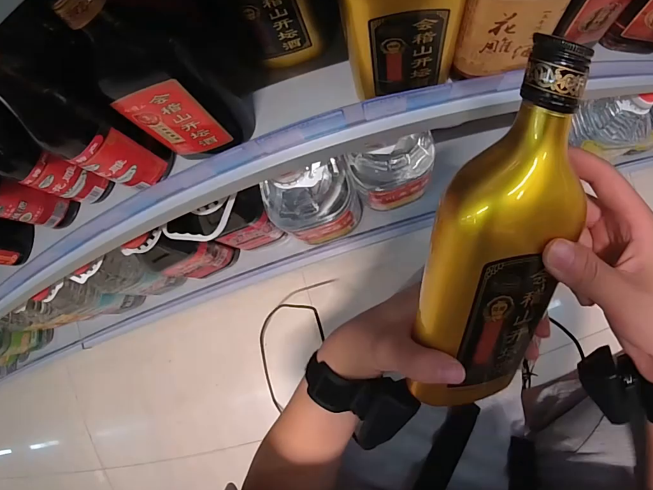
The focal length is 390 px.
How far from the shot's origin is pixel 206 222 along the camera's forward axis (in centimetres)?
51.6

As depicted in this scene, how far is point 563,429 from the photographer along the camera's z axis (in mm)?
337

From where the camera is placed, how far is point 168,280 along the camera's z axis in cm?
66.7

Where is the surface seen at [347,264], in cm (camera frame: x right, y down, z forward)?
(4.5, 4.1, 82.3)

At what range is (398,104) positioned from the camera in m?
0.329

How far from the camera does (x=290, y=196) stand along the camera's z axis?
0.658 m

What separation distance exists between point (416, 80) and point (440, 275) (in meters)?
0.184

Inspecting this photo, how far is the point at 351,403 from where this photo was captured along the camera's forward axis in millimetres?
312

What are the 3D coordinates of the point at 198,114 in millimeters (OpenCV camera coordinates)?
(-107, -104, 293)

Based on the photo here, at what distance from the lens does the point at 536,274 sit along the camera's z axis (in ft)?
0.601

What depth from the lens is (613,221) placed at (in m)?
0.179

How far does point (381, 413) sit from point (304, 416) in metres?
0.077

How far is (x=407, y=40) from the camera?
24.6cm

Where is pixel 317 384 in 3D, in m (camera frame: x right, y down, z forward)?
(-0.011, 0.113, 0.309)

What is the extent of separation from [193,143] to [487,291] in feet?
0.918

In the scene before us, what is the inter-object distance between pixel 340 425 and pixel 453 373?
6.57 inches
